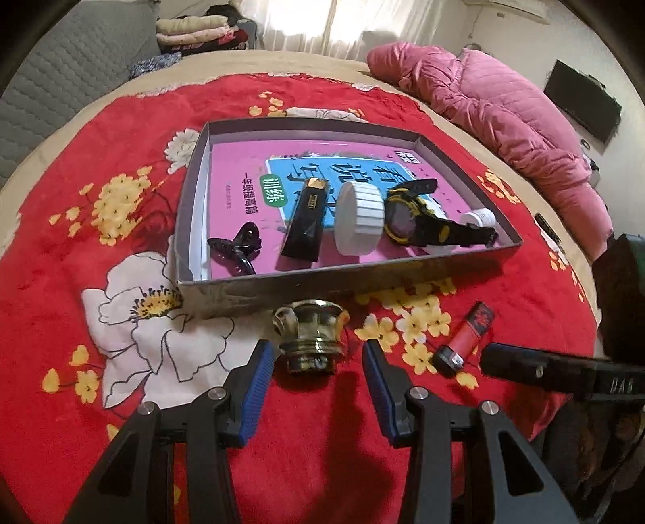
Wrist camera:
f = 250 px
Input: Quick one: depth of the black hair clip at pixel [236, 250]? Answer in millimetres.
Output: 142
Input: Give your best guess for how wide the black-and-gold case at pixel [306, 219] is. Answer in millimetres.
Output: 22
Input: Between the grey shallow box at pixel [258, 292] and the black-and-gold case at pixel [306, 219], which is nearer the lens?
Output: grey shallow box
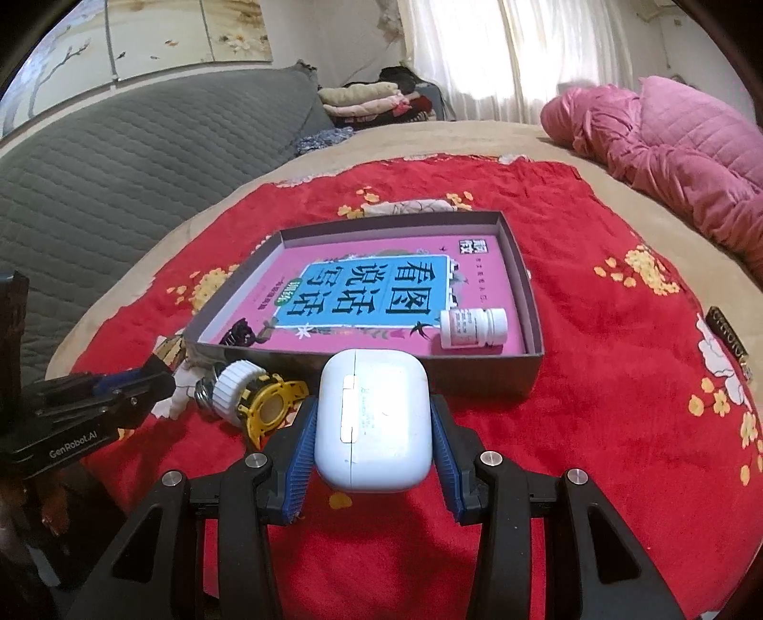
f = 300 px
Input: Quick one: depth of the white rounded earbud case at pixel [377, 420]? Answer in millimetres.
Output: 96
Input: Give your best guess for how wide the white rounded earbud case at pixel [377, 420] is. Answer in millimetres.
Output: 41
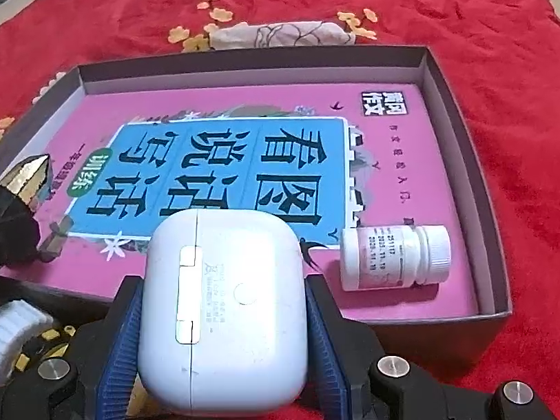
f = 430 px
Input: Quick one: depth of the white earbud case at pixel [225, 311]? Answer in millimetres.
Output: 98
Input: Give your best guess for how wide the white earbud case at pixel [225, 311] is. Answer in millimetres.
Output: 41
